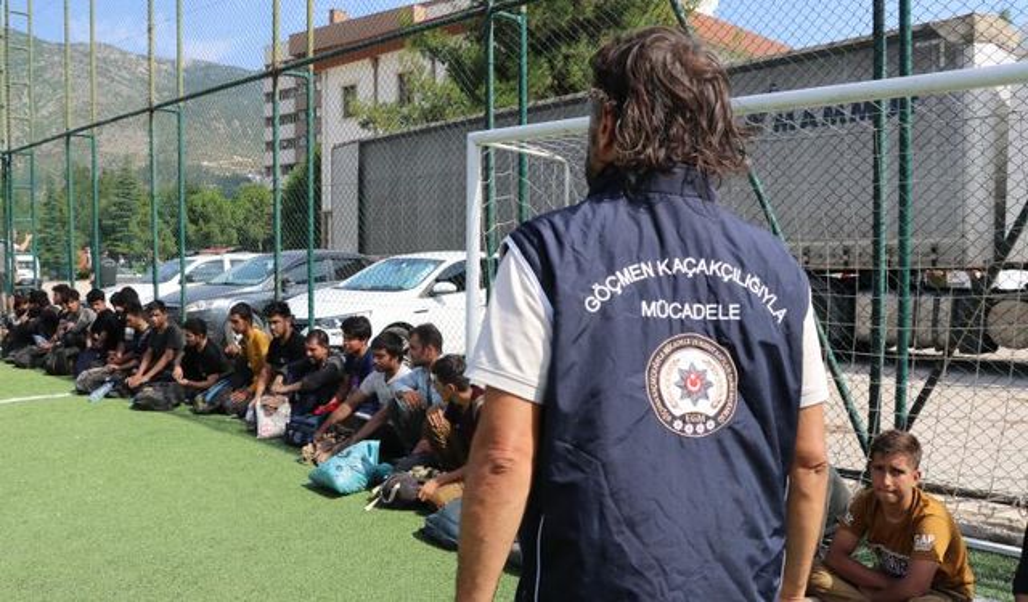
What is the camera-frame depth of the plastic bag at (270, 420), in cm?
715.6
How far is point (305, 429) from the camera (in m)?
6.91
